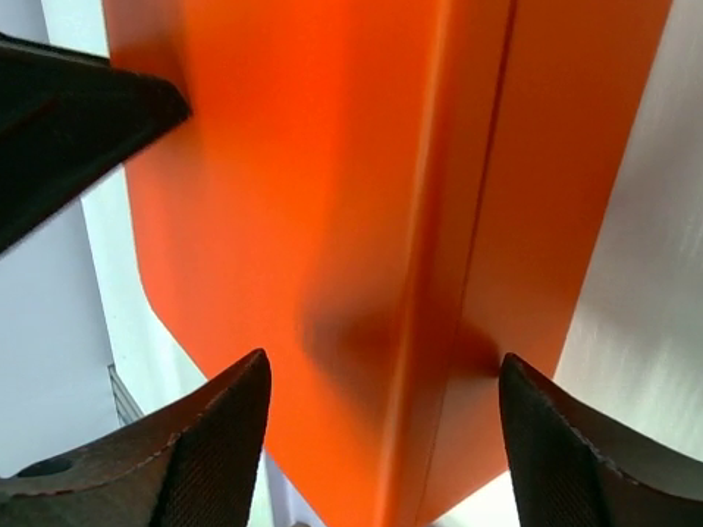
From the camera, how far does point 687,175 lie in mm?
125

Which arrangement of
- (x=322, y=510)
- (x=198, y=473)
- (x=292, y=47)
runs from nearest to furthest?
1. (x=198, y=473)
2. (x=292, y=47)
3. (x=322, y=510)

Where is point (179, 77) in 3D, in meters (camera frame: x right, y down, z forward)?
(-0.050, -0.055, 0.177)

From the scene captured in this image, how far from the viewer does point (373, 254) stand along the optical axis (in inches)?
4.52

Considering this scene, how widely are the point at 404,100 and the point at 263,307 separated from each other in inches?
3.29

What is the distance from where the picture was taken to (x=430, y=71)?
92mm

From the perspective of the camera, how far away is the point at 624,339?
0.146 m

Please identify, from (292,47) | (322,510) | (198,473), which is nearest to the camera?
(198,473)

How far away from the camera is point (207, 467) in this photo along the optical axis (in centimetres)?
10.3

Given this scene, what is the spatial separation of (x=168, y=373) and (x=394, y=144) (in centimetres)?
48.6

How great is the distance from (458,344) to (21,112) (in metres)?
0.126

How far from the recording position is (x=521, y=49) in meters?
0.097

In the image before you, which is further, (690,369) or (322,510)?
(322,510)

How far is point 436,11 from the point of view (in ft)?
0.290

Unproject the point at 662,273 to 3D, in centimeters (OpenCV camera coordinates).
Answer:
(7.6, 0.2, 13.4)

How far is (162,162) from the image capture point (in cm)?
20.8

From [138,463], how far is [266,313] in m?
0.082

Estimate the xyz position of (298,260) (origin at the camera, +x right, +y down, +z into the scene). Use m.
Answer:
(-0.013, -0.001, 0.141)

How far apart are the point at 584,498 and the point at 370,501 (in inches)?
2.52

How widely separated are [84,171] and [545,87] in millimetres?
127

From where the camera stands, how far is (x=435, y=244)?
0.341ft

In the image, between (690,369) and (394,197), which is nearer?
(394,197)

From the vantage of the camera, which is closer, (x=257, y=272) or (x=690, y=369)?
(x=690, y=369)
